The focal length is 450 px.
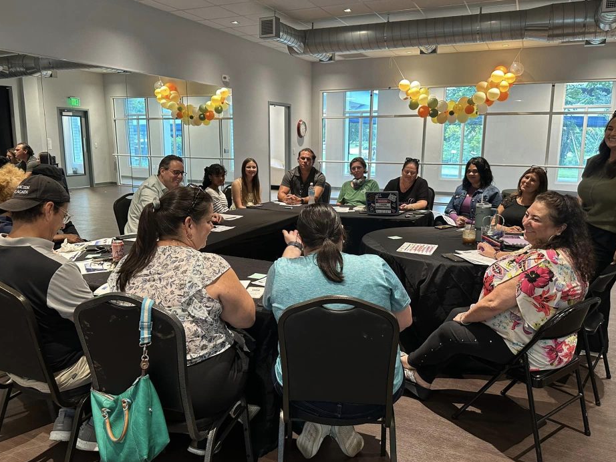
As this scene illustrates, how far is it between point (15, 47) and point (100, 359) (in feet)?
14.8

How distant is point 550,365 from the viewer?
6.88 feet

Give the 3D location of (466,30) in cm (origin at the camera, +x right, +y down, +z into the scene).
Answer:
(224, -283, 635)

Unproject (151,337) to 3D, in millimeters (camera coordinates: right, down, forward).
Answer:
(-505, 345, 1478)

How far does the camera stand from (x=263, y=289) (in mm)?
2156

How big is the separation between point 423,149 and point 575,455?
9274 millimetres

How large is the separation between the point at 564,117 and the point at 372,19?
550cm

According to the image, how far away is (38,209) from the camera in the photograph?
5.91ft

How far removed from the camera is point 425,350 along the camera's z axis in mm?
2335

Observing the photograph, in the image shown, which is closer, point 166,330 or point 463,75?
point 166,330

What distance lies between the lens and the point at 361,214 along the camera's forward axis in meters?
4.83

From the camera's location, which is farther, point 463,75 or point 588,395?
point 463,75

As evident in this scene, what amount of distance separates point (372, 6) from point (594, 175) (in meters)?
4.69

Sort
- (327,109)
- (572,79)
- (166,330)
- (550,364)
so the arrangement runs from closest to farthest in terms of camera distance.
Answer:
(166,330), (550,364), (572,79), (327,109)

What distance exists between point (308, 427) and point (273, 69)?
8456 mm

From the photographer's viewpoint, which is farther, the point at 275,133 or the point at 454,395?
the point at 275,133

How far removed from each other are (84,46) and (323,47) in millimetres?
3525

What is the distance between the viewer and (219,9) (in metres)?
6.44

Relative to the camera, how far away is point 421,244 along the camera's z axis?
10.3ft

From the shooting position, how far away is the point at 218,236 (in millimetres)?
3539

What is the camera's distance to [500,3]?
6286 mm

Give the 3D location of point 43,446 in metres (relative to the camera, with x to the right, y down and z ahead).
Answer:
(-1.25, 1.02, 2.17)

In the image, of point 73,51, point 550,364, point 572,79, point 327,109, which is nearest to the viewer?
point 550,364
